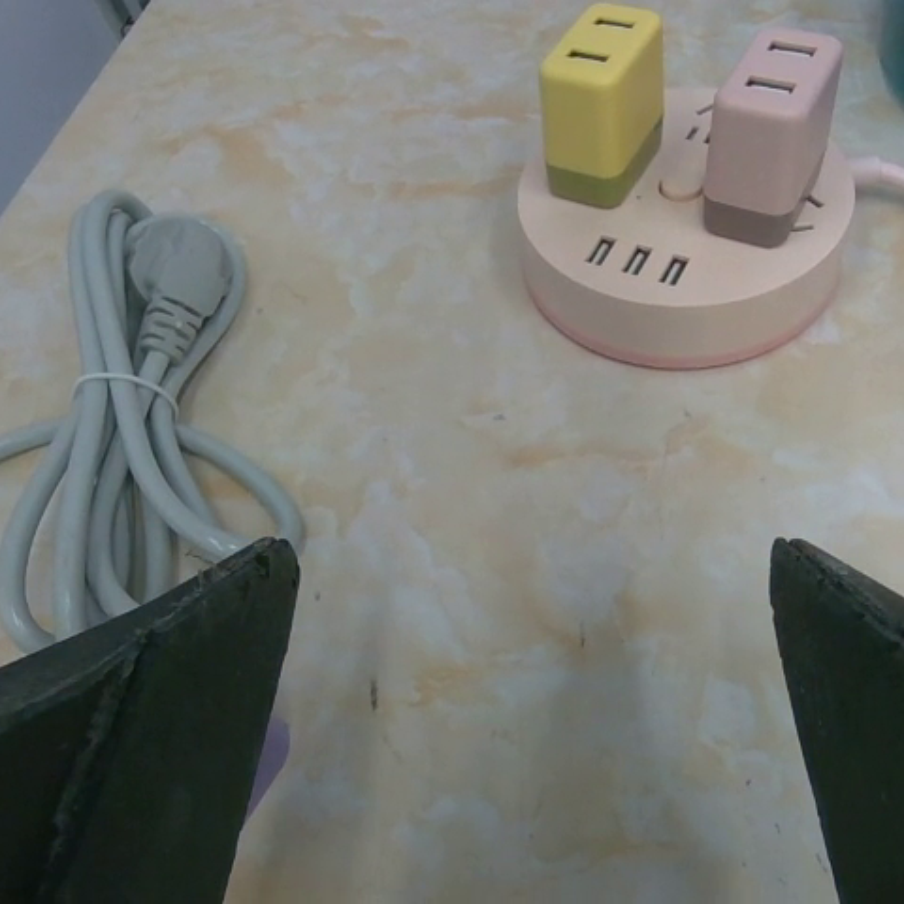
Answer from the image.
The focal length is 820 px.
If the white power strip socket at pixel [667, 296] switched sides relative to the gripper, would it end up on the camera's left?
yes

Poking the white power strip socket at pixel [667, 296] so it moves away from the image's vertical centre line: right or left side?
left

